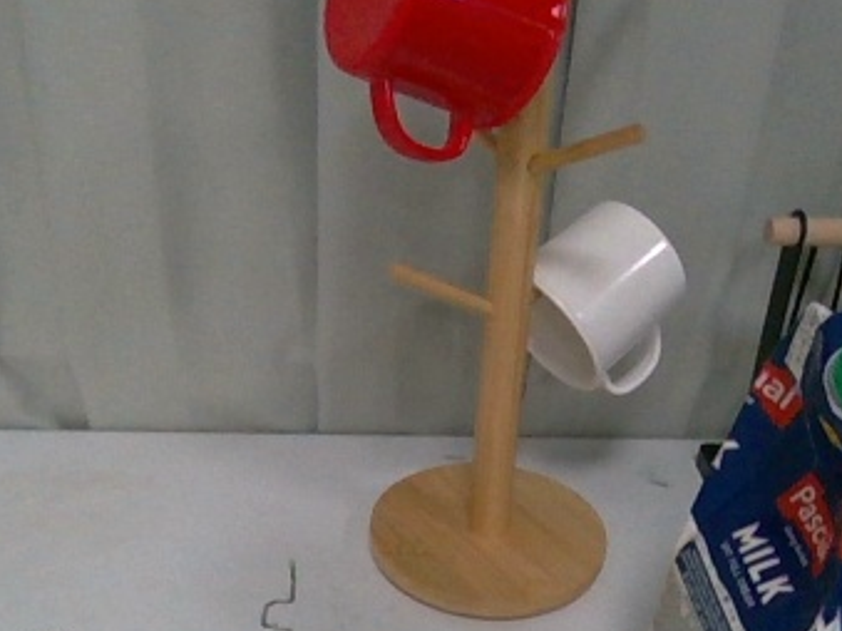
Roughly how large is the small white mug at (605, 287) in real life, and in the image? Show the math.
Physical span ≈ 8.7 cm
Edge pixels: (571, 383), (634, 210)
Apparent span = sqrt((634 - 571)^2 + (383 - 210)^2) = 184 px
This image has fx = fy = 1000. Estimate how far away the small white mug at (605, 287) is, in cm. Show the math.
Distance from the camera = focal length * physical span / apparent span = 1000 * 8.7 / 184 = 47.3 cm
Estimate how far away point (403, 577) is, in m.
0.494
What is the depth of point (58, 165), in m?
0.499
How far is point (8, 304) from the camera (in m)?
0.559
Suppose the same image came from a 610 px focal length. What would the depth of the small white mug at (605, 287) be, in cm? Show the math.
Distance from the camera = focal length * physical span / apparent span = 610 * 8.7 / 184 = 28.8 cm
